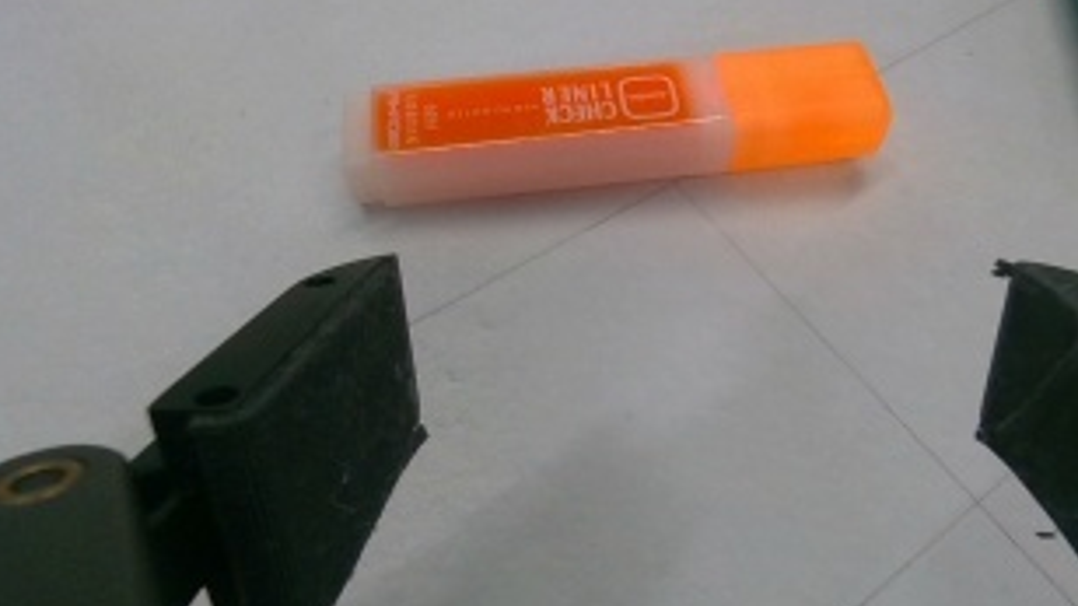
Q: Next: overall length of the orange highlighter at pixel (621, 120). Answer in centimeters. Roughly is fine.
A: 11 cm.
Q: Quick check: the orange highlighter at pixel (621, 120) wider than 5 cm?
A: No.
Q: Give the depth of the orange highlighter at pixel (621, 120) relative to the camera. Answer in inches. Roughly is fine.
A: 6 in.
